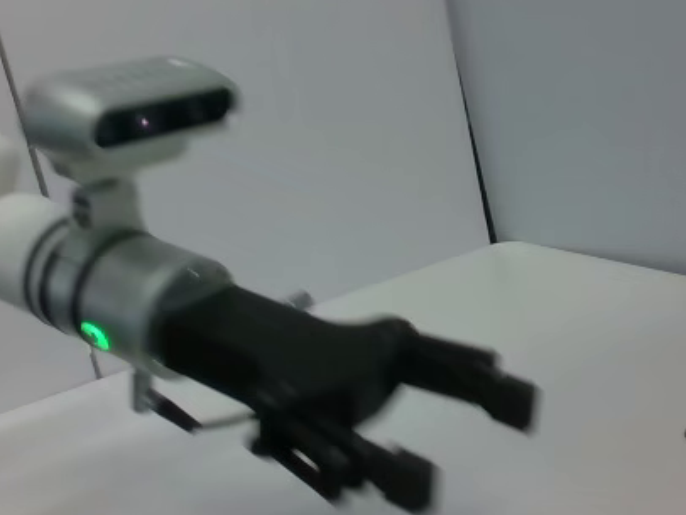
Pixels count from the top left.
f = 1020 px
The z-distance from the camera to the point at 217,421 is 69.9 cm.
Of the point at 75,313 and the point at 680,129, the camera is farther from the point at 680,129.
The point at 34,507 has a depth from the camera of 66.1 cm.
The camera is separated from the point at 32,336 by 86.4 cm.
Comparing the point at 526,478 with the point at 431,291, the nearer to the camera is the point at 526,478.
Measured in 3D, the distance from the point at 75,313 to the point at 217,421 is 24.2 cm.
